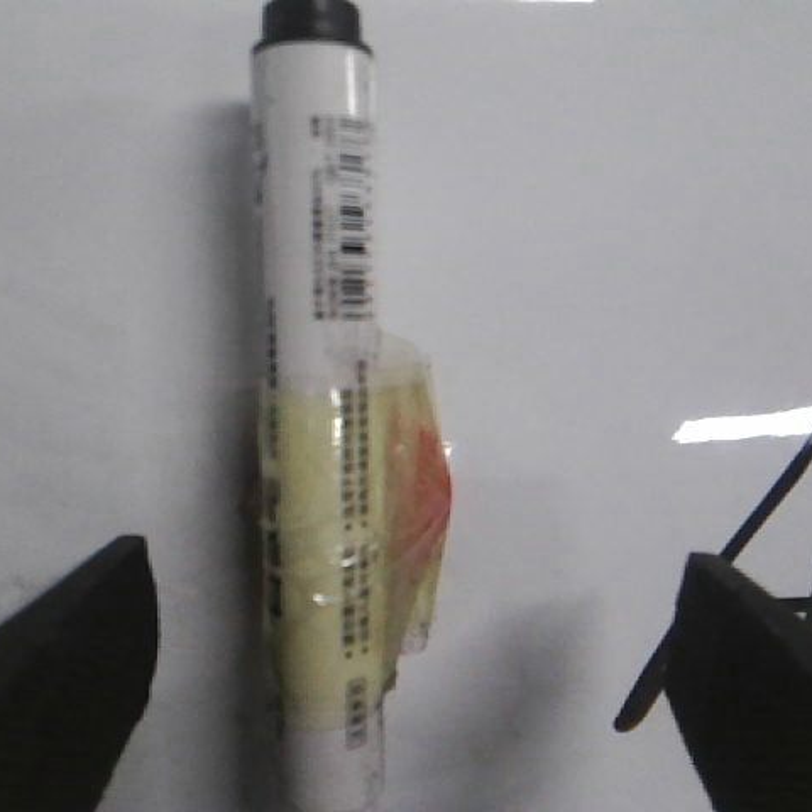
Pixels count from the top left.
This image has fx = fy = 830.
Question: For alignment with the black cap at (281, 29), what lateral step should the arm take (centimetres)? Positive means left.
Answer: +1.5

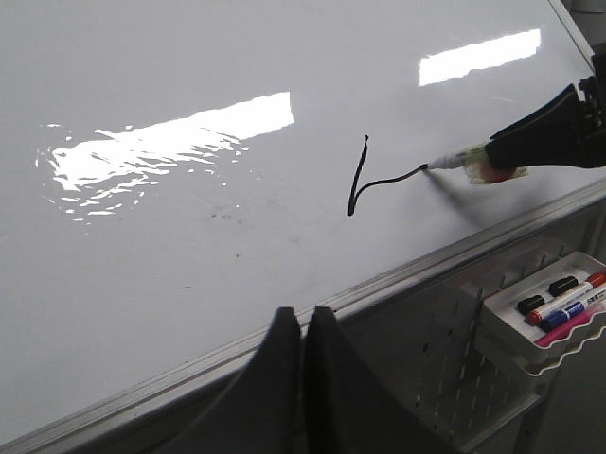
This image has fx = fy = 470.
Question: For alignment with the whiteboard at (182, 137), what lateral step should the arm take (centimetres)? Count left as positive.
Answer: +8.5

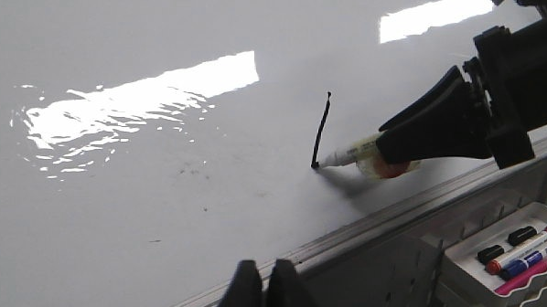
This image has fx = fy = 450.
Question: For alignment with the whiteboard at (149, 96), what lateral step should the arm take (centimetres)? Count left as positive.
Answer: +8.3

